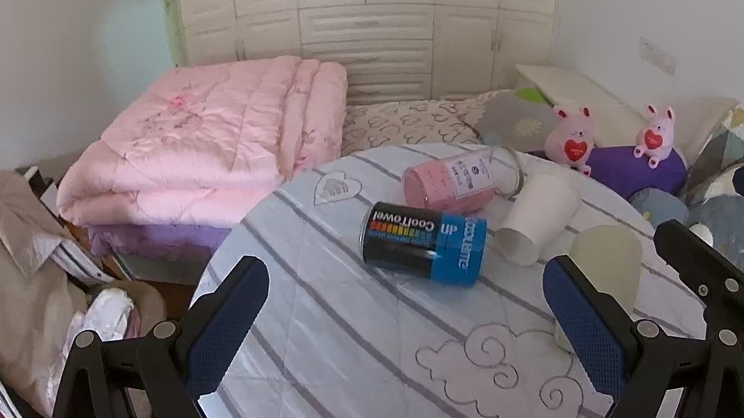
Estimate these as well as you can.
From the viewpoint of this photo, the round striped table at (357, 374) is 8.8 in away.
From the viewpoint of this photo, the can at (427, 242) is 11.0 in away.
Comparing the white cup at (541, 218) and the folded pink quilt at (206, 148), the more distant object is the folded pink quilt.
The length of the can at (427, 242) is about 4.3 in.
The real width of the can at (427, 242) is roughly 2.4 in.
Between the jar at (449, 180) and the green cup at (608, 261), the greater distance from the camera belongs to the jar.
